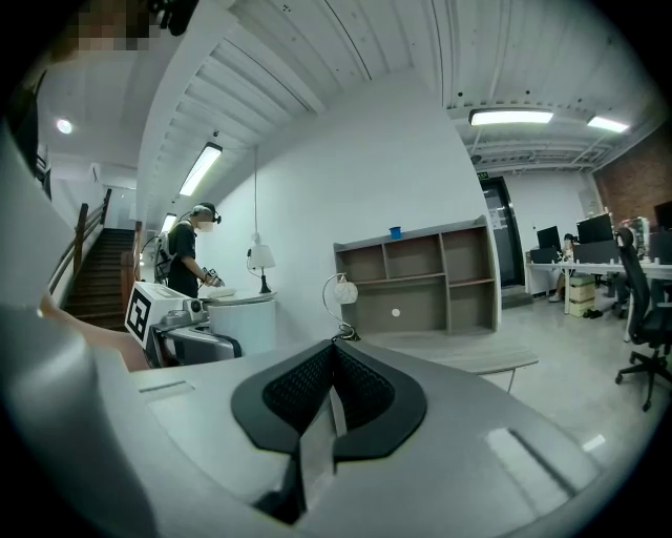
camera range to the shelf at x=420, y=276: 77cm
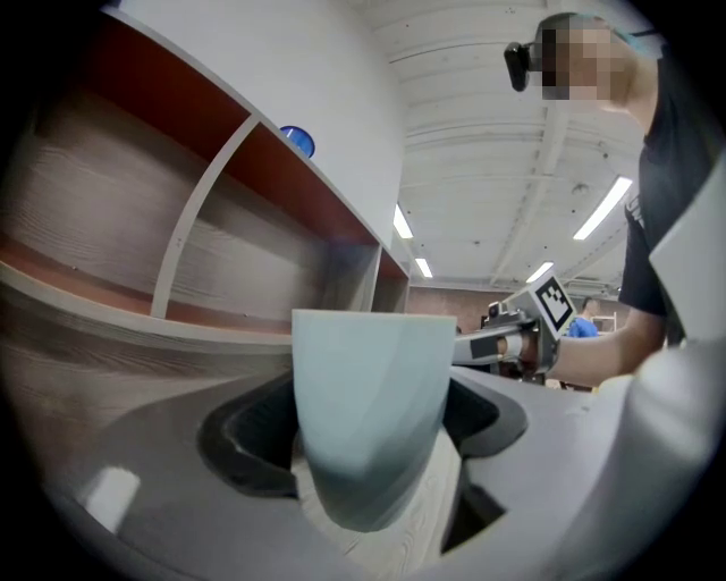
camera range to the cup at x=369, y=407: 6cm
